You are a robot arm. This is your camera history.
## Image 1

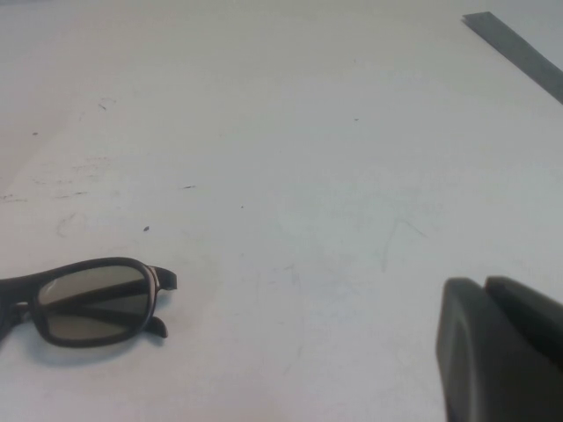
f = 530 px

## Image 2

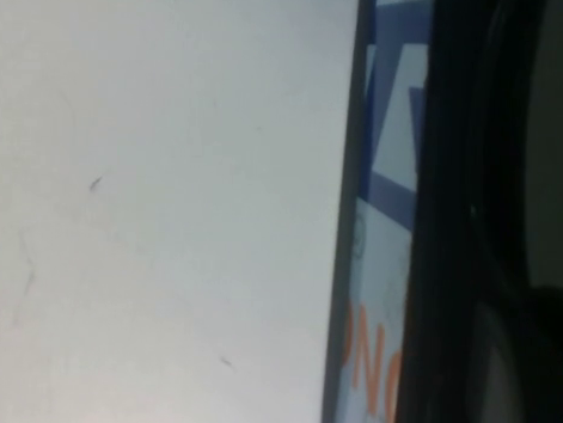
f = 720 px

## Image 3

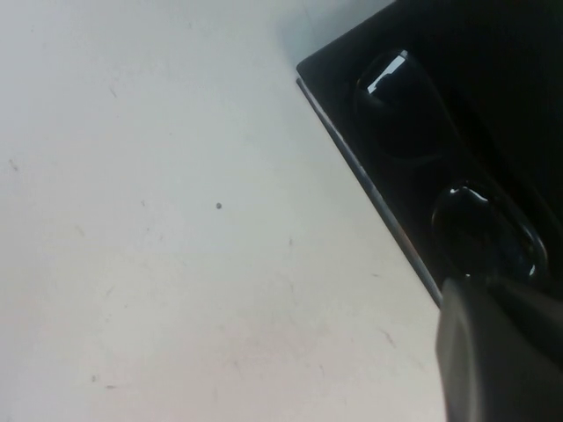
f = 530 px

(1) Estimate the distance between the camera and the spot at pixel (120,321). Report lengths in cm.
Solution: 32.2 cm.
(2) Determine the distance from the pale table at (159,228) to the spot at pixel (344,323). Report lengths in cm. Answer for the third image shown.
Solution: 12.2 cm.
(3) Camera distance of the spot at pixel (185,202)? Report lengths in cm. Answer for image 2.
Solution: 15.5 cm.
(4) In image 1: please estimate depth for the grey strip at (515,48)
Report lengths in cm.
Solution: 49.8 cm.
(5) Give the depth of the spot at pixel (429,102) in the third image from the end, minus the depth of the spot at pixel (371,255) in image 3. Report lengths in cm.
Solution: 14.3 cm.
